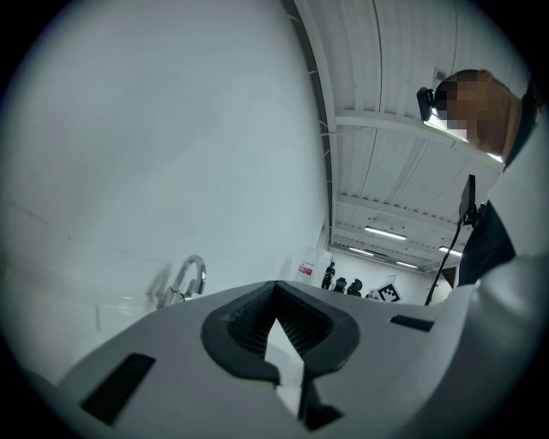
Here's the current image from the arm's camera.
What distance separates the faucet near column 191, row 277 from the camera? I need it in centimetres.
44.5 centimetres

What distance separates the point at column 365, row 125 from the camera? I need it in centimetres.
109.4 centimetres

What distance separates the point at column 326, row 162 from the camera? I need it in centimetres.
205.3 centimetres

